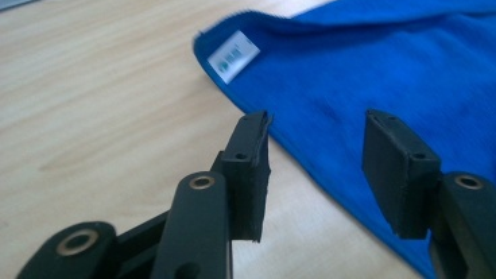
(1) hey, in this photo is the blue cloth @ column 440, row 49 on the left or right side of the small white label? Return JSON.
Solution: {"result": "right"}
(2) Is the small white label too wide to grasp if the fingers open to 4 cm? Return JSON.
Solution: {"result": false}
